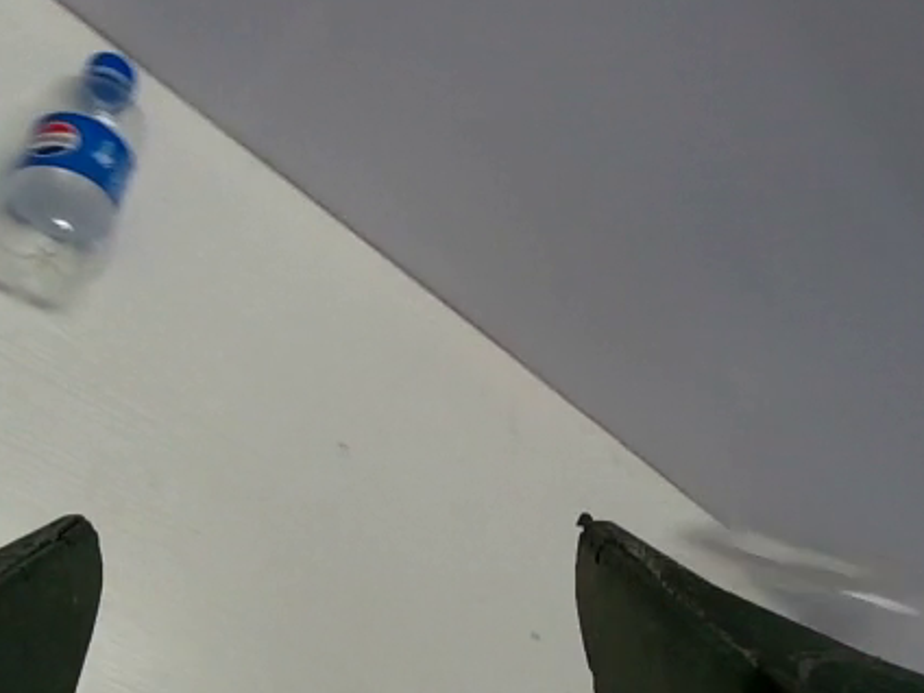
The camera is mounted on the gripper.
State the lateral offset of the blue label with respect to the gripper tips. Measure in millimetres.
Answer:
153 left
Where's the bottle at 49,227 relative to the claw, left or right?
Answer:
left
Estimate how much forward motion is left before the fingertips draw even with the blue label. Measure in millimetres.
Answer:
324
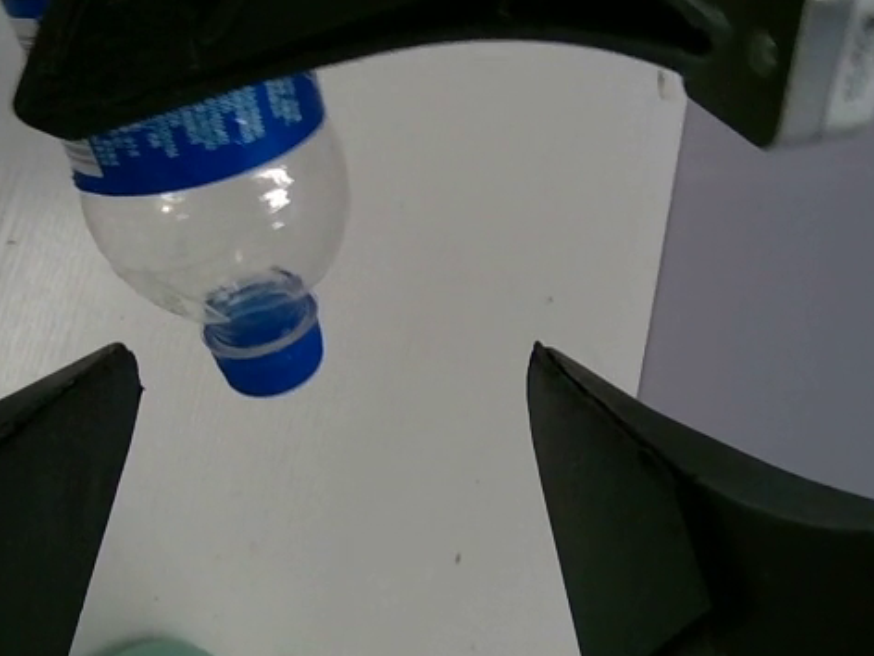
State the lateral offset of the blue label at 206,141 with respect to the gripper tips. Measure in millimetres.
Answer:
24 left
Estimate how much forward motion is left before the fingertips draw even with the blue label at 206,141. Measure in millimetres.
Answer:
28
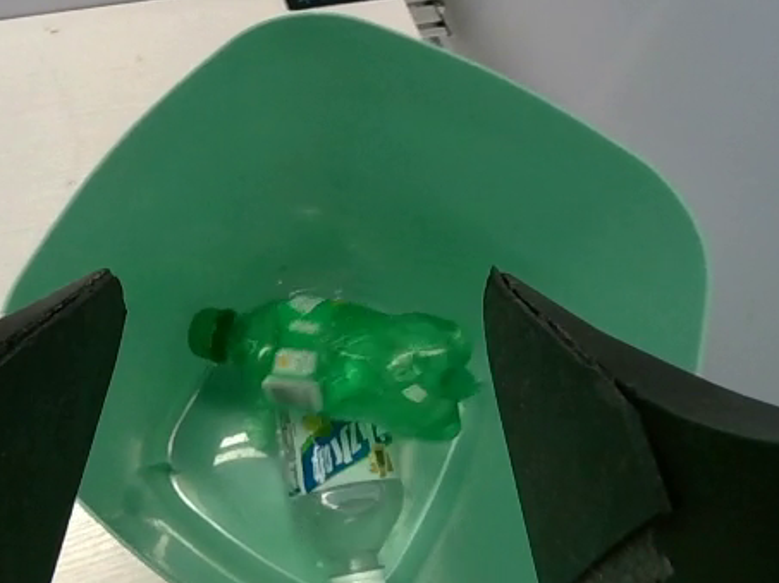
State the lateral offset of the bin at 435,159 with respect to the gripper tips. Measure in millimetres.
Answer:
55 right
Estimate how much forward motion is left before the fingertips draw even with the bottle at 339,465. Measure in millimetres.
Answer:
45
